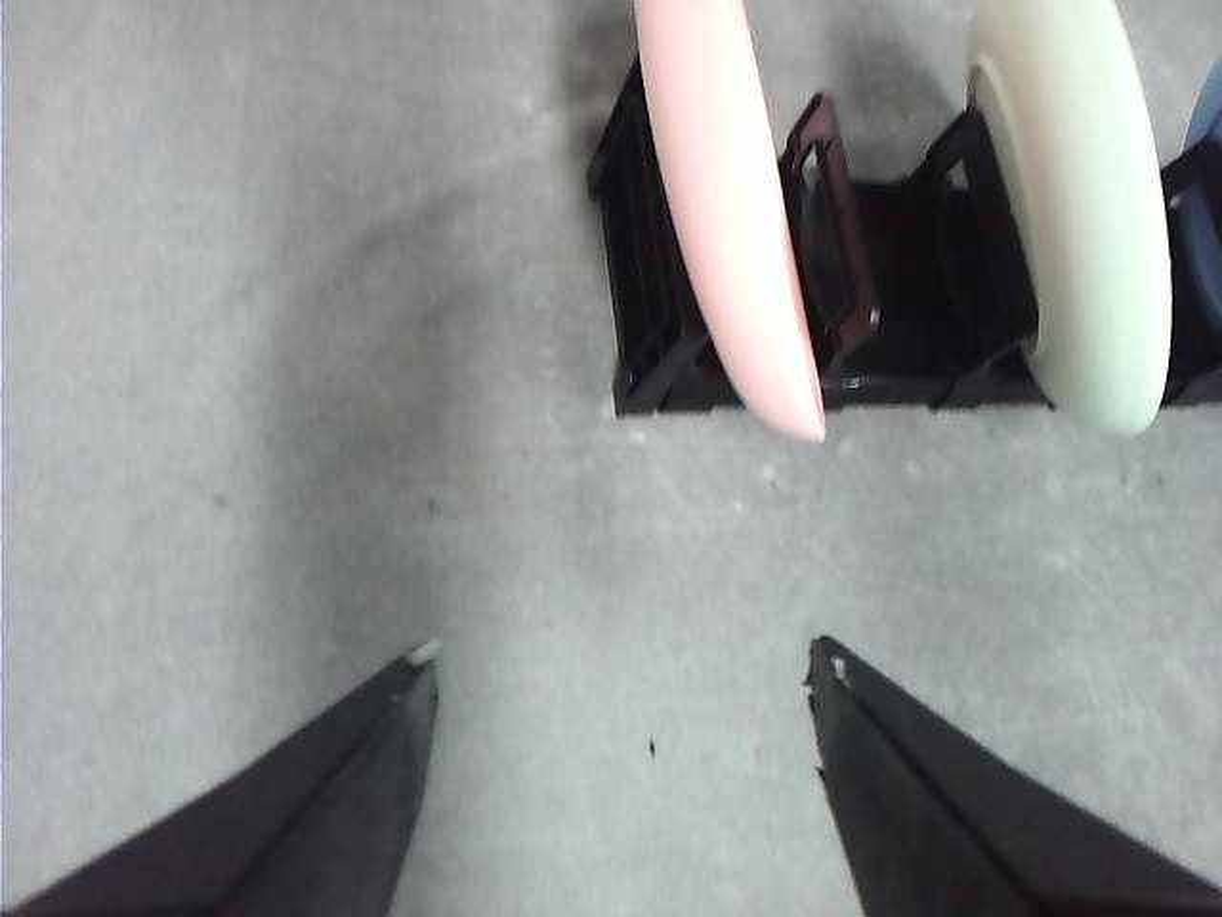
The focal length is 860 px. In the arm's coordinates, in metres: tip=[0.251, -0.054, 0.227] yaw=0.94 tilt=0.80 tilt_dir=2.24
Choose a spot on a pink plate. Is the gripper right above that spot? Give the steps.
Pink plate: pixel (726, 213)
Where the gripper would land: (474, 771)
Error right in the image ≈ 0.043 m
Error up in the image ≈ 0.133 m
Image right, in the arm's axes = (cos(yaw), sin(yaw)) = (cos(0.94), sin(0.94)) = (0.590, 0.808)
Image up, in the arm's axes = (-sin(yaw), cos(yaw)) = (-0.808, 0.590)
Move = error right × image right + error up × image up = 0.043 × (0.590, 0.808) + 0.133 × (-0.808, 0.590) = (-0.082, 0.113) m
Target = tip + move = (0.251, -0.054) + (-0.082, 0.113) = (0.169, 0.059) m
Distance to move = √((-0.082)² + 0.113²) = 0.140 m
Lined up (within 0.02 m)? 0.140 ≥ 0.02, so no
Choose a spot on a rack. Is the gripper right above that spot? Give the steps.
Rack: pixel (659, 287)
Where the gripper would land: (474, 771)
Error right in the image ≈ 0.050 m
Error up in the image ≈ 0.164 m
Image right, in the arm's axes = (cos(yaw), sin(yaw)) = (cos(0.94), sin(0.94)) = (0.590, 0.808)
Image up, in the arm's axes = (-sin(yaw), cos(yaw)) = (-0.808, 0.590)
Move = error right × image right + error up × image up = 0.050 × (0.590, 0.808) + 0.164 × (-0.808, 0.590) = (-0.103, 0.137) m
Target = tip + move = (0.251, -0.054) + (-0.103, 0.137) = (0.148, 0.083) m
Distance to move = √((-0.103)² + 0.137²) = 0.171 m
Lined up (within 0.02 m)? 0.171 ≥ 0.02, so no
